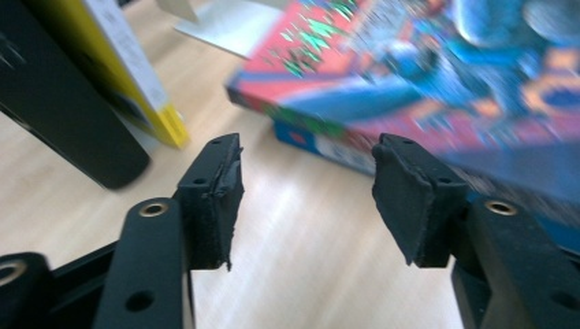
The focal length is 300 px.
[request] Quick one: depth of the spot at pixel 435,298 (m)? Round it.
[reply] 0.15m.
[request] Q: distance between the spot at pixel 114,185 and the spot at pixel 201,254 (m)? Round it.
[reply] About 0.16m.
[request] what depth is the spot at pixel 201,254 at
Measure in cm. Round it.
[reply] About 8cm.
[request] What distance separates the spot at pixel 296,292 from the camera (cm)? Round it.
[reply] The spot at pixel 296,292 sits about 16cm away.
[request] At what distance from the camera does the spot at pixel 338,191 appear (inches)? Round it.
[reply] That's 7in.
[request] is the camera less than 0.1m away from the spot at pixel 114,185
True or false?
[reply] false
